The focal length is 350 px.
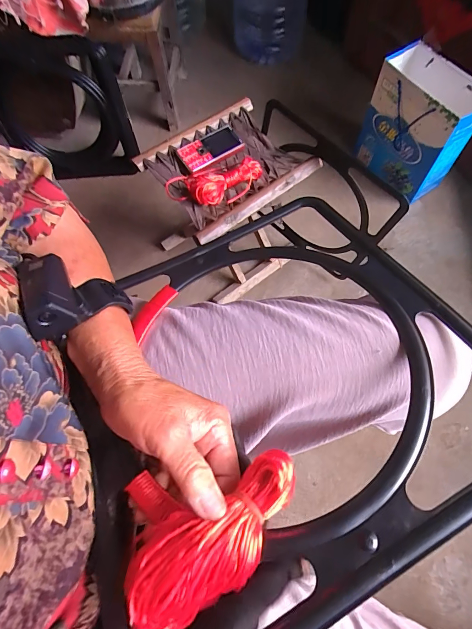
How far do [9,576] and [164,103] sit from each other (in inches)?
46.58

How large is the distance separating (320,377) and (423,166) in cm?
79.2

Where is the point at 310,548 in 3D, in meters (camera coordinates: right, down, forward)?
(0.046, 0.143, 0.220)

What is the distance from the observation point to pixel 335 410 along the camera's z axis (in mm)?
301

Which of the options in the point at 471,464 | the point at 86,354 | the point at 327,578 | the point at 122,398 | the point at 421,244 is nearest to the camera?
the point at 327,578

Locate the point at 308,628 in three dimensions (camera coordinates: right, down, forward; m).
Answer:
(0.040, 0.172, 0.200)

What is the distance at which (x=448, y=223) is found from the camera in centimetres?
93.6

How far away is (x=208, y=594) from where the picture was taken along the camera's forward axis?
219 millimetres

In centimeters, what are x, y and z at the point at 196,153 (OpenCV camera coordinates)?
(-7.5, -30.6, 64.1)

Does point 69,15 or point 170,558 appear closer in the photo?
point 170,558

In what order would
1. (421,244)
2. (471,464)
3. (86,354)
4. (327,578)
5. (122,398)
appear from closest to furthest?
(327,578) → (122,398) → (86,354) → (471,464) → (421,244)

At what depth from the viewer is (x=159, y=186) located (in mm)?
1010

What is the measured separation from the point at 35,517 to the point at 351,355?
246mm

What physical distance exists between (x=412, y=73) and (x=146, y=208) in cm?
78.3

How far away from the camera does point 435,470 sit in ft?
2.381

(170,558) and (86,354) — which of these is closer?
(170,558)

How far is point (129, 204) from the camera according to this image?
3.375 feet

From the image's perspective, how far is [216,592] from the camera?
0.715ft

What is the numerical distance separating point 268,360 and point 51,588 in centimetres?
20.1

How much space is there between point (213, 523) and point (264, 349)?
0.443ft

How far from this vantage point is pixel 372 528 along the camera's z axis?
8.58 inches

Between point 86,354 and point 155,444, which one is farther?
point 86,354

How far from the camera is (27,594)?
21.7 centimetres
